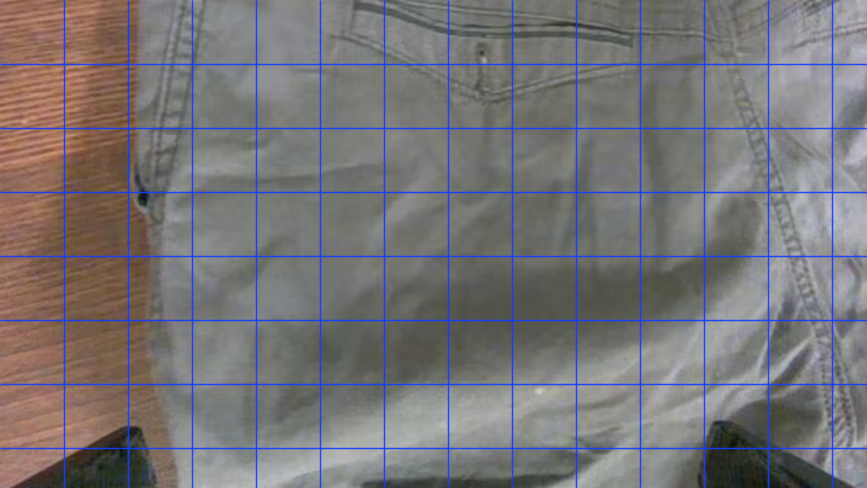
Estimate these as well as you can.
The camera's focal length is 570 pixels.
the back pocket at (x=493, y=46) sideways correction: 28 mm to the right
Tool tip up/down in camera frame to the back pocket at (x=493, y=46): Up
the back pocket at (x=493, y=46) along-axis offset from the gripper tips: 201 mm
